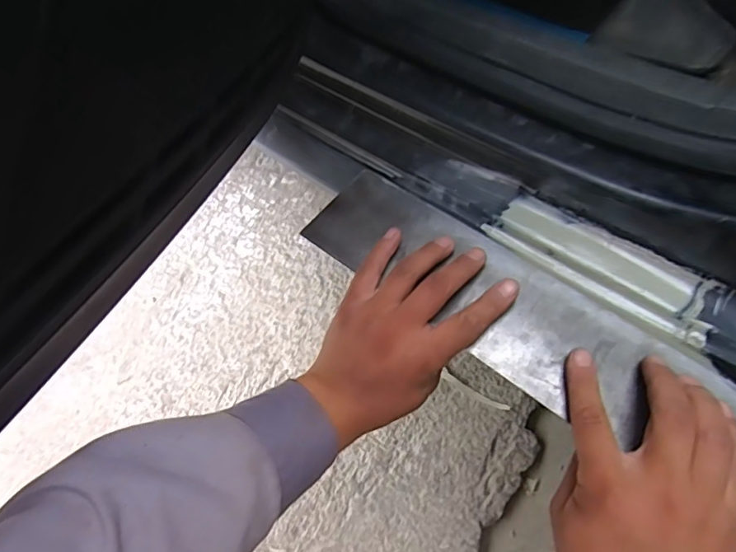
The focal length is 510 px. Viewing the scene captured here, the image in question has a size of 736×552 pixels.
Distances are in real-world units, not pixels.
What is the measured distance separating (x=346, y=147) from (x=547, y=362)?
0.845 ft

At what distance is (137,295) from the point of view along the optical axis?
738mm

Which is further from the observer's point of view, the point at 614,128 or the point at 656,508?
the point at 614,128

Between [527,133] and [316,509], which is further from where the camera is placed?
[316,509]

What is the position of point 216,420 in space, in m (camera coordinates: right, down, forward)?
(-0.095, 0.090, 0.314)

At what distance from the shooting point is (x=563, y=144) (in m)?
0.38

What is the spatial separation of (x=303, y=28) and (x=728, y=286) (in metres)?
0.33

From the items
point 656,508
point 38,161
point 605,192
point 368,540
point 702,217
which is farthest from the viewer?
point 368,540

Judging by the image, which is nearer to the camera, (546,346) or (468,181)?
(546,346)

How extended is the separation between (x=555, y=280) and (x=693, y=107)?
0.15 metres

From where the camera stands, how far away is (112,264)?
222mm

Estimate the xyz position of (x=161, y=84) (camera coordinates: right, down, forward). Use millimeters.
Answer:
(-85, -79, 206)

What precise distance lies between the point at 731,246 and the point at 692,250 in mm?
23

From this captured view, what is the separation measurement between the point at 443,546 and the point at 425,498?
51 millimetres

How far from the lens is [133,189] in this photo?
0.701 ft

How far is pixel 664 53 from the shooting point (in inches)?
16.18

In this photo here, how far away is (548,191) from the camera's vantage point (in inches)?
15.31

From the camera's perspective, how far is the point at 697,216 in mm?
328

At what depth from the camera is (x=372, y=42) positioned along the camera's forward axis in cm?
45.6

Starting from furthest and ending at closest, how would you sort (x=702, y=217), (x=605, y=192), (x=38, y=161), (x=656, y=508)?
(x=605, y=192) > (x=702, y=217) > (x=656, y=508) > (x=38, y=161)

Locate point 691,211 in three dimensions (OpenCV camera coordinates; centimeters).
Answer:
(20.7, -4.1, 33.0)

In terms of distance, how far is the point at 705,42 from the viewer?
41.2 cm

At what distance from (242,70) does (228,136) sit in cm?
3.6
